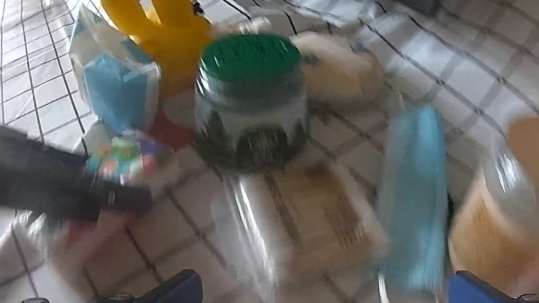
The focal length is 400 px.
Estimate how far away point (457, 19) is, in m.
0.372
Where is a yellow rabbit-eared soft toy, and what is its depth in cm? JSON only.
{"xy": [171, 32], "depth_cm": 28.5}
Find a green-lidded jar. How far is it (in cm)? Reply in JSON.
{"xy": [253, 115], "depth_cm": 23.3}
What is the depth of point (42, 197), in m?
0.157
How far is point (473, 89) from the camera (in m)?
0.350
